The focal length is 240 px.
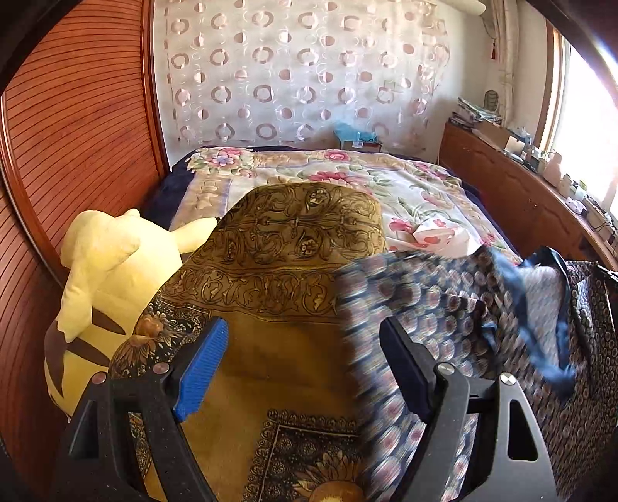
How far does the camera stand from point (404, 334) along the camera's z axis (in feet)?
0.299

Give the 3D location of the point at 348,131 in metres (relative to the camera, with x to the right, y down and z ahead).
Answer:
(0.339, -0.969, 1.586)

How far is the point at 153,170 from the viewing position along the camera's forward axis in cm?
79.7

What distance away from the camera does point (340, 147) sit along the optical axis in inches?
61.98

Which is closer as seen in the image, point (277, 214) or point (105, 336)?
point (277, 214)

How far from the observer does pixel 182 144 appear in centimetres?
160.8

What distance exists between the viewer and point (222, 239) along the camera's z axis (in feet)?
0.647

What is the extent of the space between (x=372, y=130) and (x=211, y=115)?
4.131 ft

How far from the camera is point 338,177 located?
94.6 centimetres

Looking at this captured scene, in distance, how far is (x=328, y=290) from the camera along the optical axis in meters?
0.150

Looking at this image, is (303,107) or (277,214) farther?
(303,107)

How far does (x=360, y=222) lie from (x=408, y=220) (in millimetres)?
666

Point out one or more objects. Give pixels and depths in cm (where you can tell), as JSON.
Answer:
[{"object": "wooden headboard", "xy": [70, 135]}, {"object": "yellow plush toy", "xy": [112, 278], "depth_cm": 25.1}, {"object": "gold patterned cloth", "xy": [294, 270], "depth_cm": 16.4}]

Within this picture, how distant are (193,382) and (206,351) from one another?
0.016 metres

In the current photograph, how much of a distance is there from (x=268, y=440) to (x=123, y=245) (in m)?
0.303

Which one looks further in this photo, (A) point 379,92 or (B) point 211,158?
(A) point 379,92

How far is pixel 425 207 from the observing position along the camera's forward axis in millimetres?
837

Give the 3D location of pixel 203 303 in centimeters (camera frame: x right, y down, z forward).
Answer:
(-7.3, 3.2, 16.3)
